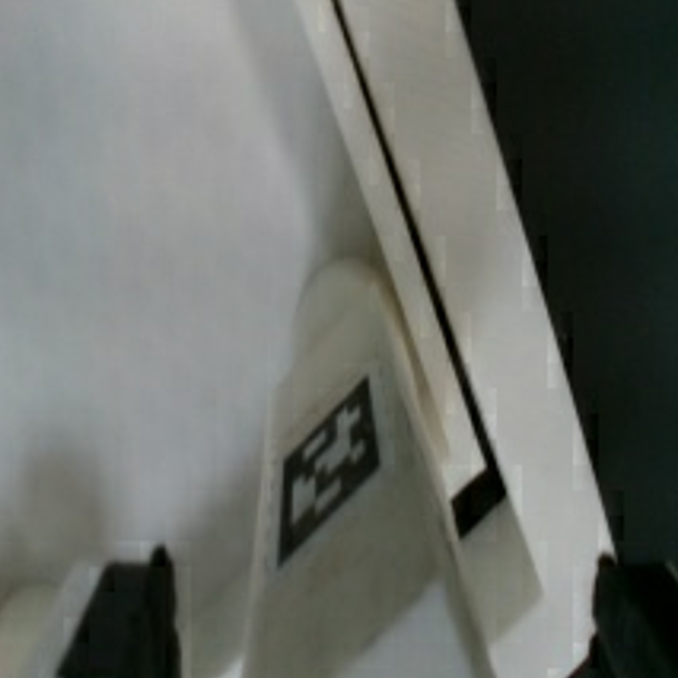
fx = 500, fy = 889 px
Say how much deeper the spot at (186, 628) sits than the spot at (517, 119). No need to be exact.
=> 0.03 m
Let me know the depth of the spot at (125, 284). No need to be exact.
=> 0.14 m
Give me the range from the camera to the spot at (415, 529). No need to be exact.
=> 0.07 m
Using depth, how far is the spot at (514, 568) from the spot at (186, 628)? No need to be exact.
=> 0.11 m
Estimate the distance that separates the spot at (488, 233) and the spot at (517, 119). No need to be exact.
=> 0.03 m
